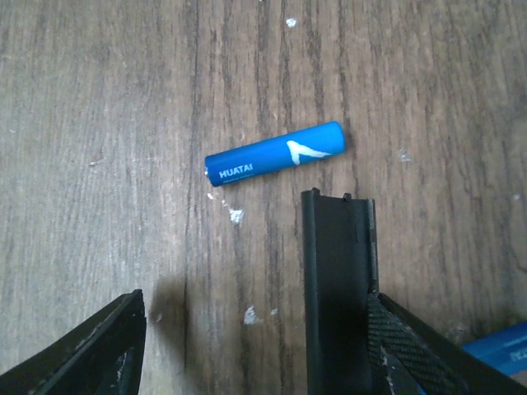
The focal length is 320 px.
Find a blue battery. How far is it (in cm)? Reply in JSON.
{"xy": [274, 153], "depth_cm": 9.7}
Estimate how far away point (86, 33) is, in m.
0.117
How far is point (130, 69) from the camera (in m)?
0.114
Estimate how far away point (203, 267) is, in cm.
10.5
